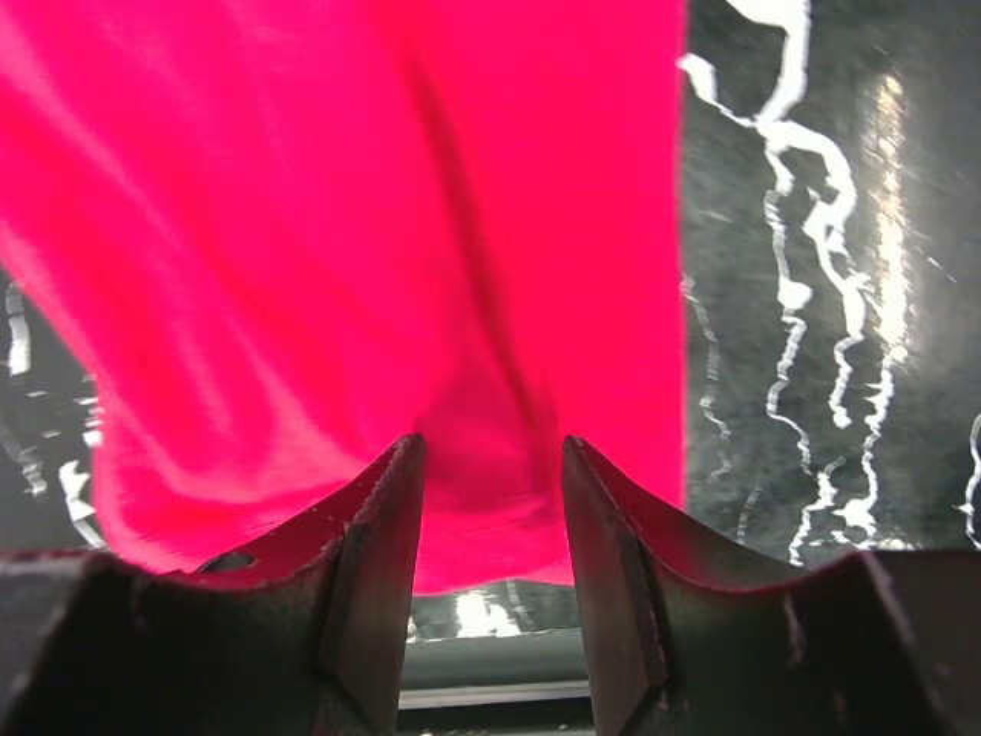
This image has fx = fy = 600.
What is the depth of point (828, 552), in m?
0.177
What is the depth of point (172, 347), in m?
0.164
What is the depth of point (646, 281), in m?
0.153
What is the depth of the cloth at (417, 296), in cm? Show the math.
Real size ≈ 17.0 cm
Endpoints: (31, 296), (678, 296)
Apparent size = 678 - 31 = 647 px
Distance from the camera = focal length × real size / apparent size = 600 × 17.0 / 647 = 15.8 cm
